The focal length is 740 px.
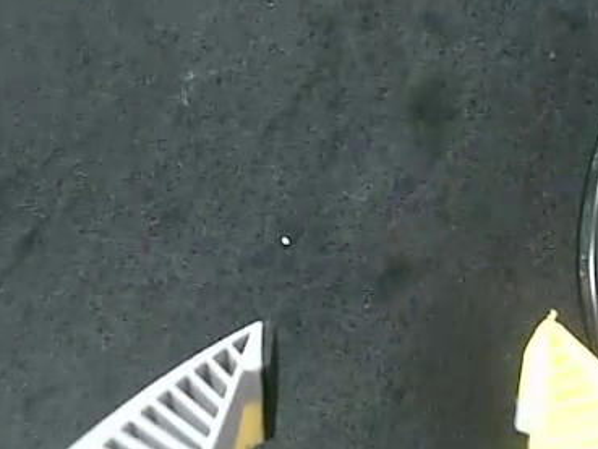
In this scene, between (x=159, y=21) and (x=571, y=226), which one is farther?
(x=159, y=21)

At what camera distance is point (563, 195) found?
175 millimetres

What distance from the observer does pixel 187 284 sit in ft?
0.63

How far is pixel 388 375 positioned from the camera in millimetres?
172

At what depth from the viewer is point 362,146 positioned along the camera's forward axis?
0.19m

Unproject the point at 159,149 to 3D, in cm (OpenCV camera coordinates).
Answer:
(-3.9, -2.1, 20.6)

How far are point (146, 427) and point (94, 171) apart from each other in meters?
0.12

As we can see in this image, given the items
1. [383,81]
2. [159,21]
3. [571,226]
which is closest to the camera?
[571,226]

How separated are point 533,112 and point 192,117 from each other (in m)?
0.09

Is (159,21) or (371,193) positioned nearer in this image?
(371,193)

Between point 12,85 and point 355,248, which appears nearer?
point 355,248

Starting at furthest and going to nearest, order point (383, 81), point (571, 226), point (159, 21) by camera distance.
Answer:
1. point (159, 21)
2. point (383, 81)
3. point (571, 226)

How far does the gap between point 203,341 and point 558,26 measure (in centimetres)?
12.0

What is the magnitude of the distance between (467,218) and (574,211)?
2.4 centimetres

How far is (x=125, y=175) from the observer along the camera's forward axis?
0.675 ft

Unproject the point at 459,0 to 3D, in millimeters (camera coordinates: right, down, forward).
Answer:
(43, -60, 197)

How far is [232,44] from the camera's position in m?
0.21

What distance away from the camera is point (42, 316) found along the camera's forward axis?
0.652 feet

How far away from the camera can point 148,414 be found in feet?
0.34

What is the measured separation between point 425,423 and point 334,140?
75mm

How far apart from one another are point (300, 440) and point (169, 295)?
5.0cm

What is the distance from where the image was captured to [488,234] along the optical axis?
6.94 inches

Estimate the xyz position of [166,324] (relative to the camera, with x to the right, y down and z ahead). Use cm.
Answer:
(-3.4, 2.6, 18.9)
